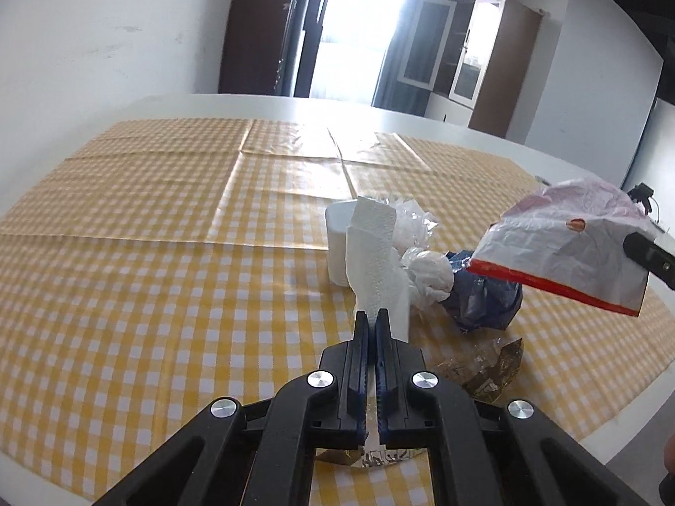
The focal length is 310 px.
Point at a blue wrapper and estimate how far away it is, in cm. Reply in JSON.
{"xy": [486, 301], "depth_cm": 26.2}
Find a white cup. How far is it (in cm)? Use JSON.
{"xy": [336, 236], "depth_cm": 26.0}
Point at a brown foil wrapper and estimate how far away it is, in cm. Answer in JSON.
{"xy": [486, 365], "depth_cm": 22.6}
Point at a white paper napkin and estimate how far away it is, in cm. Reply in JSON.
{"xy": [373, 260], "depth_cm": 12.3}
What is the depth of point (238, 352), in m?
0.206
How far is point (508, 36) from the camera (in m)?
1.915
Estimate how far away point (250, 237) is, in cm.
31.6
